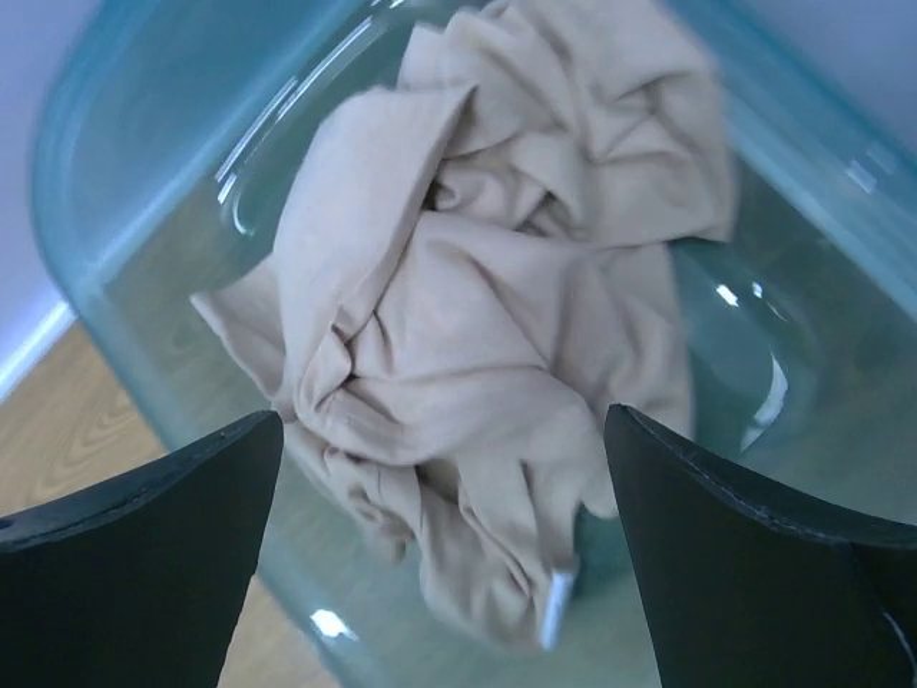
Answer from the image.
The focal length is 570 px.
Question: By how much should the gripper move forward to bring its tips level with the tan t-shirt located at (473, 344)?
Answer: Close to 0.053 m.

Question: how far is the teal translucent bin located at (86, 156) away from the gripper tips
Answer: The teal translucent bin located at (86, 156) is 0.217 m away.

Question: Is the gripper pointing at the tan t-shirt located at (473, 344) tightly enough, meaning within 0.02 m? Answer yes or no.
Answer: no

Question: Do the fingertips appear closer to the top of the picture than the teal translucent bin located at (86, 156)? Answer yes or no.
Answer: No.

